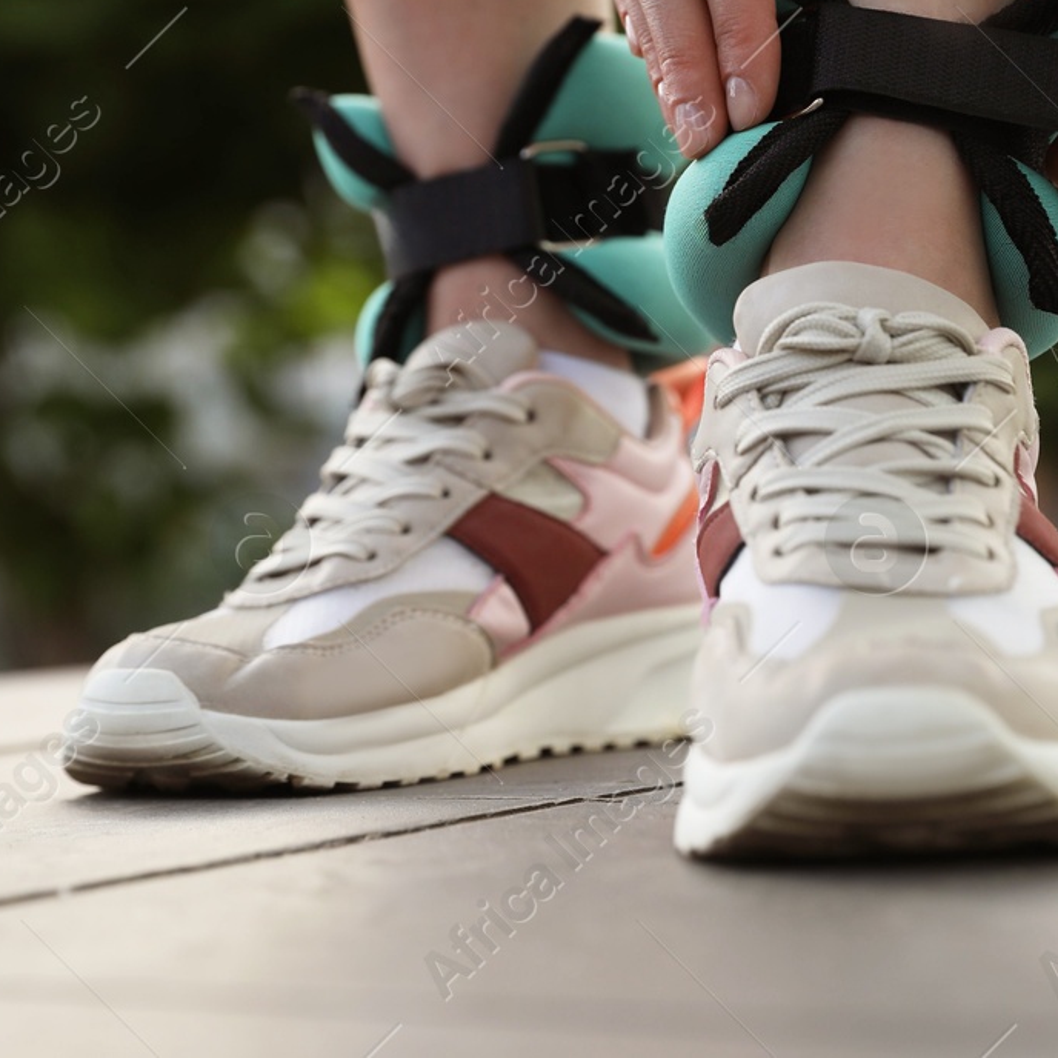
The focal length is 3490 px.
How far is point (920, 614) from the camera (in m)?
0.94
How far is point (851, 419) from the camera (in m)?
0.99
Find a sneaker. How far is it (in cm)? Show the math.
Location: (429, 597)
Opposite edges: (80, 778), (686, 463)
Apparent size = √((686 - 80)² + (778 - 463)²) = 683 px
Actual size ≈ 23.0 cm
Depth = focal length × actual size / apparent size = 3490 × 23.0 / 683 = 117.5 cm
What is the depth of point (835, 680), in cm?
91.3
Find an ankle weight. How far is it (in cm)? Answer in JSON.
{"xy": [1020, 123], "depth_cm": 102.2}
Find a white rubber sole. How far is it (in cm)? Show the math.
Location: (409, 734)
Opposite edges: (65, 769), (686, 680)
Apparent size = √((686 - 65)² + (769 - 680)²) = 627 px
Actual size ≈ 20.5 cm
Depth = focal length × actual size / apparent size = 3490 × 20.5 / 627 = 114.1 cm
